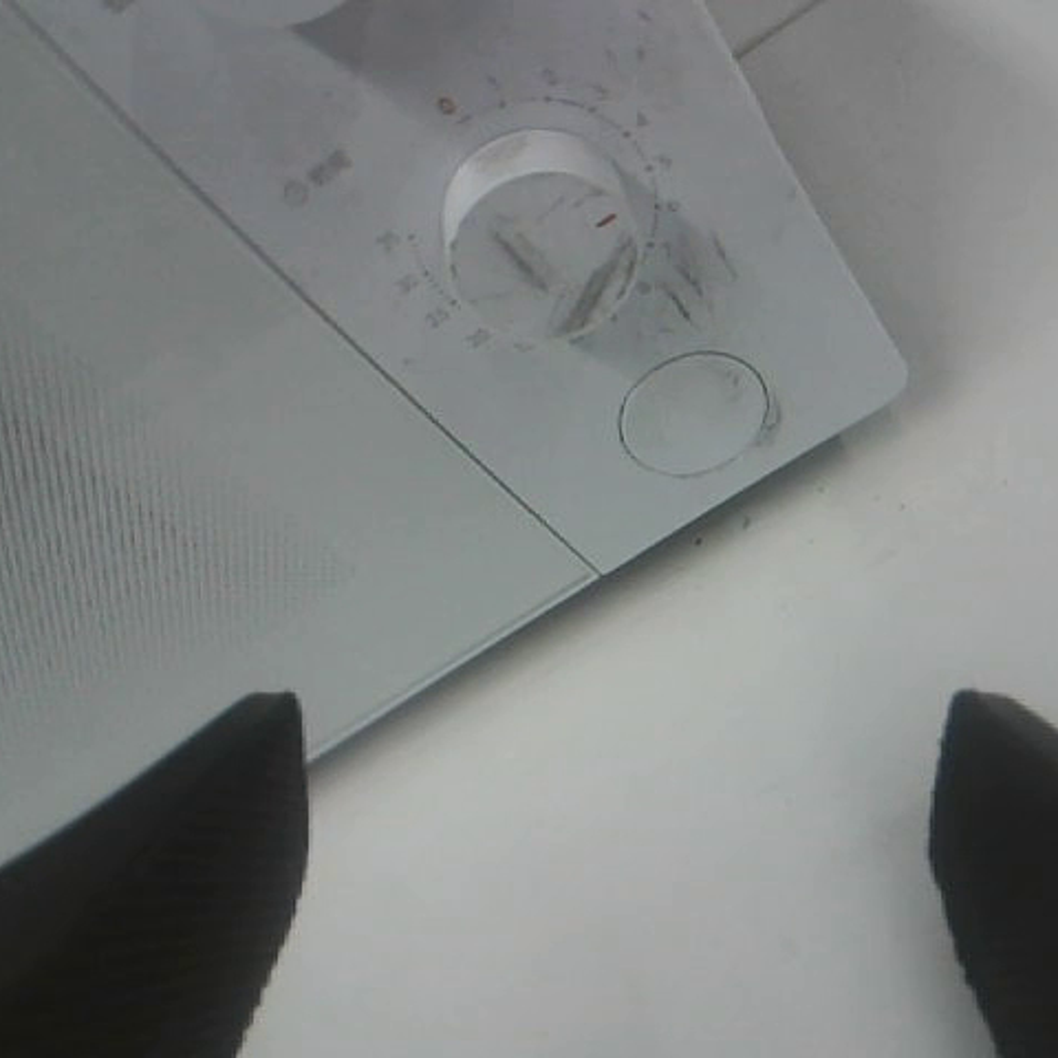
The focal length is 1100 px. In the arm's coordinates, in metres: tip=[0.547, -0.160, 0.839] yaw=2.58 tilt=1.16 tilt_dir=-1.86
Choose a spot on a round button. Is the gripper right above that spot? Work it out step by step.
Round button: at (695, 413)
Spot straight below the gripper: (944, 1029)
Offset right in the picture ≈ -0.019 m
Offset up in the picture ≈ 0.125 m
Picture right, in the arm's axes = (cos(yaw), sin(yaw)) = (cos(2.58), sin(2.58)) = (-0.846, 0.533)
Picture up, in the arm's axes = (-sin(yaw), cos(yaw)) = (-0.533, -0.846)
Move = offset right * picture right + offset up * picture up = -0.019 * (-0.846, 0.533) + 0.125 * (-0.533, -0.846) = (-0.051, -0.116) m
Goal = tip + move = (0.547, -0.160) + (-0.051, -0.116) = (0.496, -0.276) m
Distance to move = sqrt((-0.051)^2 + (-0.116)^2) = 0.127 m
Lined up (within 0.02 m)? 0.127 >= 0.02, so no
